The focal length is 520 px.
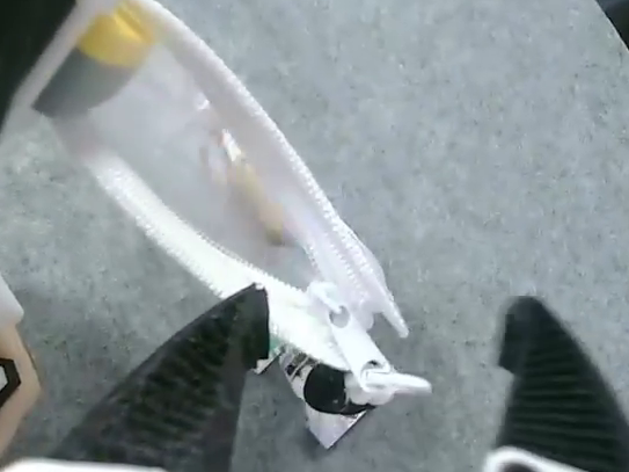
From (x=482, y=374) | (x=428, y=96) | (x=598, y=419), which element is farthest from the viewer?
(x=428, y=96)

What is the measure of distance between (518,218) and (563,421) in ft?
1.01

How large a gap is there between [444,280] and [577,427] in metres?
0.27

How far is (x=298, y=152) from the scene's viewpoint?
0.35m

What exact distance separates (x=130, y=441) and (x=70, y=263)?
9.55 inches

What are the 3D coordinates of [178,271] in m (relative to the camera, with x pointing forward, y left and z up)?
(0.311, 0.080, -0.021)

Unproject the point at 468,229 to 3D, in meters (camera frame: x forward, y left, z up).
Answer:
(0.365, -0.107, 0.005)

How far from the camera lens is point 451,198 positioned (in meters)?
0.37

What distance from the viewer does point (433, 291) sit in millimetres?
346

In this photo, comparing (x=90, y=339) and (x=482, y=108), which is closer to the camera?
(x=90, y=339)

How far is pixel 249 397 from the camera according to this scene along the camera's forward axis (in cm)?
30.1

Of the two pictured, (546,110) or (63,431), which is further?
(546,110)

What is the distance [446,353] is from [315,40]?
235 mm

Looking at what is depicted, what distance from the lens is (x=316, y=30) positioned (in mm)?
381

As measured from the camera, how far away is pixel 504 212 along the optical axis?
0.38 metres

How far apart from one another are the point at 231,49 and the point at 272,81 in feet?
0.12

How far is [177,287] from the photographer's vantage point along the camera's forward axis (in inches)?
12.16

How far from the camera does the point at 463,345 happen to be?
34.0 cm

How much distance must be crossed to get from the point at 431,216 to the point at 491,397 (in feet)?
0.40

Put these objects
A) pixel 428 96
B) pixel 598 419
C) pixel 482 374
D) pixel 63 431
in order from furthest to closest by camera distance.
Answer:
pixel 428 96 > pixel 482 374 > pixel 63 431 > pixel 598 419

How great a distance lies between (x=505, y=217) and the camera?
0.37m

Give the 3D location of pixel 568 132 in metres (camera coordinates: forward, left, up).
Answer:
(0.408, -0.196, 0.080)
